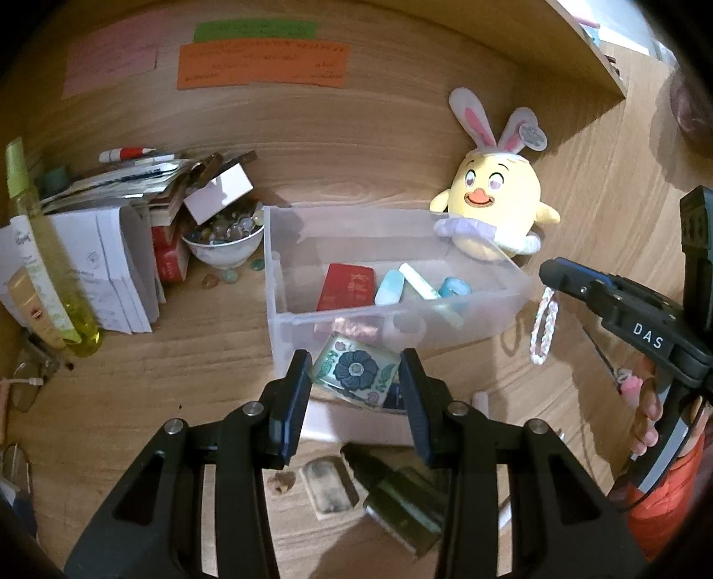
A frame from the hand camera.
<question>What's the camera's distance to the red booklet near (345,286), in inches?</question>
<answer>Approximately 11.5 in</answer>
